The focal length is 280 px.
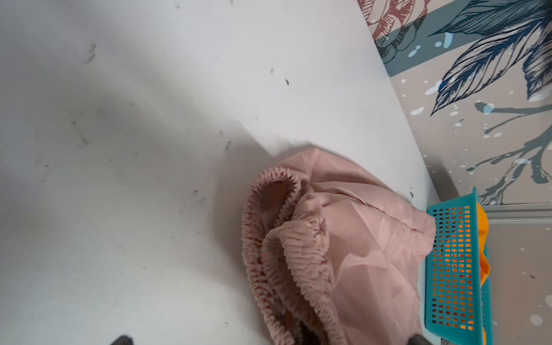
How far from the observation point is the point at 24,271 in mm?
114

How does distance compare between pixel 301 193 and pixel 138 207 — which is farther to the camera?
pixel 301 193

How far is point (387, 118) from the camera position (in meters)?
0.53

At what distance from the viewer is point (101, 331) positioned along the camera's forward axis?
0.435 feet

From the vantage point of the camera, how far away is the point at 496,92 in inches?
22.25

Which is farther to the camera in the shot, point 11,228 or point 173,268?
point 173,268

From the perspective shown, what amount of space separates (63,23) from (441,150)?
787 millimetres

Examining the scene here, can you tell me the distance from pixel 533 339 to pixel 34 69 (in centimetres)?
100.3

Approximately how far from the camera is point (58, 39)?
0.14m

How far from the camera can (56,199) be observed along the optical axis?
12.6cm

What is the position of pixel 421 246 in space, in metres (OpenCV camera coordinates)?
(0.240, 0.115, 0.459)

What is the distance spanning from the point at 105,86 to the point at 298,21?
0.23 metres

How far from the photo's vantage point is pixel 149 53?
0.563 feet

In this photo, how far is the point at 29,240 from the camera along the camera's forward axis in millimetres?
116

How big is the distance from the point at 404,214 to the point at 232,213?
11.42 inches

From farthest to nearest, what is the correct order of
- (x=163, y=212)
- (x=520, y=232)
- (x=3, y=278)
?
(x=520, y=232), (x=163, y=212), (x=3, y=278)

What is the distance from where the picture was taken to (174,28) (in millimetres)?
188

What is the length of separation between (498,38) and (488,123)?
203 millimetres

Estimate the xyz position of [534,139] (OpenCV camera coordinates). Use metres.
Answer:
(0.566, -0.066, 0.629)

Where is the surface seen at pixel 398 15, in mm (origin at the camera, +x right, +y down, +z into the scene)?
(205, -245, 488)

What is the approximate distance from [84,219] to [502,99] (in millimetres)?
720

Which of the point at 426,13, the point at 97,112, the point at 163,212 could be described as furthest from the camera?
the point at 426,13

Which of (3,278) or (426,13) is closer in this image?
(3,278)
